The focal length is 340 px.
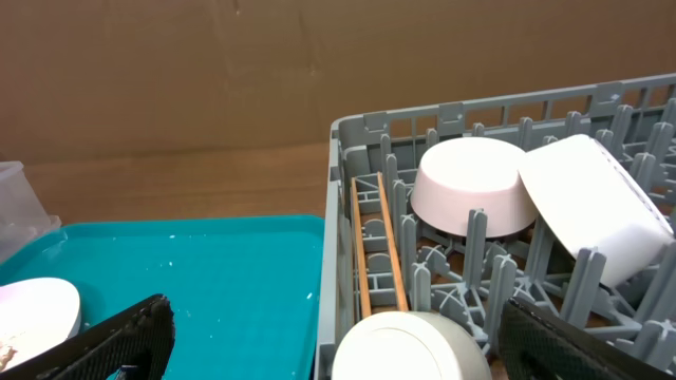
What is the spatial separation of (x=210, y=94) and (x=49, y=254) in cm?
34.3

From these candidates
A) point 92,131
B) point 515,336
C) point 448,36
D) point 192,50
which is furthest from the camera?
point 92,131

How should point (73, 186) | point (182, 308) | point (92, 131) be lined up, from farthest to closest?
point (92, 131) → point (73, 186) → point (182, 308)

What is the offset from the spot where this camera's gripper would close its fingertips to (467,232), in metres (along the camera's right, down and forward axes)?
(0.102, -0.001, 0.169)

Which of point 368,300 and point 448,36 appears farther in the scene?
point 448,36

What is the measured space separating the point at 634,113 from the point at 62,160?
39.93 inches

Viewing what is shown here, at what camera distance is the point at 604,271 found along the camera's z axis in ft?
0.700

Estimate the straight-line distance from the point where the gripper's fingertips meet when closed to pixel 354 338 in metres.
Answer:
0.064

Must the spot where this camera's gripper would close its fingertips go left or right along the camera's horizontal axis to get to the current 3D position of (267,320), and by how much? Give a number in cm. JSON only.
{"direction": "left", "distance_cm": 6.0}

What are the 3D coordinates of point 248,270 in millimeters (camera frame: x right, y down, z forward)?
(-92, 87, 364)

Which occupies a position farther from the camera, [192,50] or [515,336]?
[192,50]

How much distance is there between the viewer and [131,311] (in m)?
0.079

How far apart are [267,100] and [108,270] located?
359 millimetres

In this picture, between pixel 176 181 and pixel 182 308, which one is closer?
pixel 182 308

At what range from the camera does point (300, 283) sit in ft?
1.104

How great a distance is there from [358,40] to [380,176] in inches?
9.33

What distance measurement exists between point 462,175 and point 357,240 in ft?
0.383

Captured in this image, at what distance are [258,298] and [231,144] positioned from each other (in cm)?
40.6

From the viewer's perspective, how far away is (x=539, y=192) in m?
0.239

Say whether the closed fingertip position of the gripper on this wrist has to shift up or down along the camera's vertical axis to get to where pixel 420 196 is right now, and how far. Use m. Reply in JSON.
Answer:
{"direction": "up", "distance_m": 0.027}

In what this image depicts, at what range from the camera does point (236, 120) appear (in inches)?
25.04

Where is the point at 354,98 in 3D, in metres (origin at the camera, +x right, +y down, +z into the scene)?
(0.033, -0.153, 0.583)

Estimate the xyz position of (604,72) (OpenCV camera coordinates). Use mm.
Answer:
(406, -175, 510)

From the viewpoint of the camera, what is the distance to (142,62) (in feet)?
1.983

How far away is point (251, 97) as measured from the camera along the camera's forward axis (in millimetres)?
608

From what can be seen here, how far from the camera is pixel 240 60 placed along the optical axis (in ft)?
1.894

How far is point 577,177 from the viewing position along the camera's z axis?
233mm
